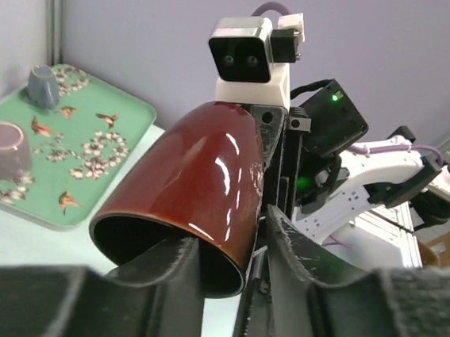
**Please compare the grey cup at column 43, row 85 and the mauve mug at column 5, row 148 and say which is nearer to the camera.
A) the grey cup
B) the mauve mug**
B)

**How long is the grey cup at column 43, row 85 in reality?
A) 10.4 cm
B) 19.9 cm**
A)

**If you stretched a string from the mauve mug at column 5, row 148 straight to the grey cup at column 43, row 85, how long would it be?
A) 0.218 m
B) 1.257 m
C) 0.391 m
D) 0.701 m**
A)

